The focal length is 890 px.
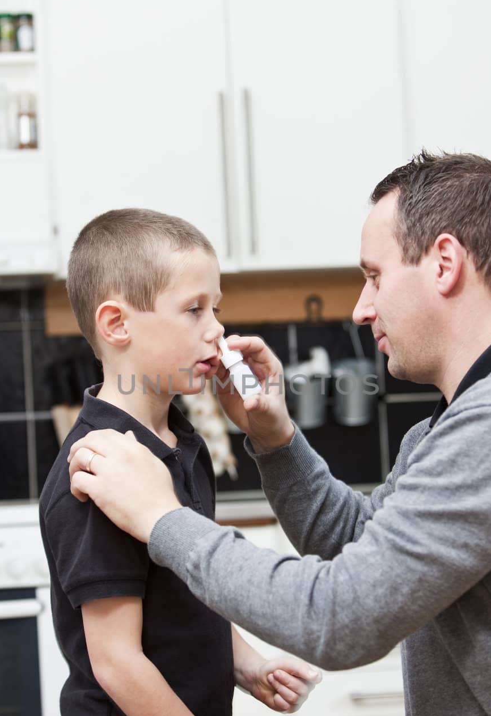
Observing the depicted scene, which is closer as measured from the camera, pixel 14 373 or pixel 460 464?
pixel 460 464

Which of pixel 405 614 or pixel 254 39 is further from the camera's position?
pixel 254 39

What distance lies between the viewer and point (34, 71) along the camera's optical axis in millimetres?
2369

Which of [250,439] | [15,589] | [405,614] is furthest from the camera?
[15,589]

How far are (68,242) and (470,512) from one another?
1.69 metres

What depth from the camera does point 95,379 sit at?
2.53m

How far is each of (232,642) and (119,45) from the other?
5.58 feet

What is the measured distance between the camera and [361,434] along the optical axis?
2657 millimetres

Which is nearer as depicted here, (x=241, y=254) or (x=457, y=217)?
(x=457, y=217)

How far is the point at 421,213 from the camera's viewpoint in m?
0.99

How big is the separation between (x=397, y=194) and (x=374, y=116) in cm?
137

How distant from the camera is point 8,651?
6.46 ft

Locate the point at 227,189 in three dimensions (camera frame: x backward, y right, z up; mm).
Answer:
(-2274, -45, 428)

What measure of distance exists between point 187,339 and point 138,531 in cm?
24

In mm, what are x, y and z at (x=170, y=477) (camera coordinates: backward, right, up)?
(-907, -77, -122)

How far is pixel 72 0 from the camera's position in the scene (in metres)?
2.29

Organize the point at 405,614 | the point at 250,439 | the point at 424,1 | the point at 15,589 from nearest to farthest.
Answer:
the point at 405,614 → the point at 250,439 → the point at 15,589 → the point at 424,1

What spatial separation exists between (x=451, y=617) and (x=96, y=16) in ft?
6.25

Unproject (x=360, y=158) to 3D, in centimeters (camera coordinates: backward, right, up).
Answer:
(-232, 30, 52)

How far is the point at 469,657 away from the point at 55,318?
1.94 metres

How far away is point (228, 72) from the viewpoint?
2307 millimetres

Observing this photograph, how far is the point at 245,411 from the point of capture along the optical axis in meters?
1.15

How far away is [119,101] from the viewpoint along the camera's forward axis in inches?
90.3
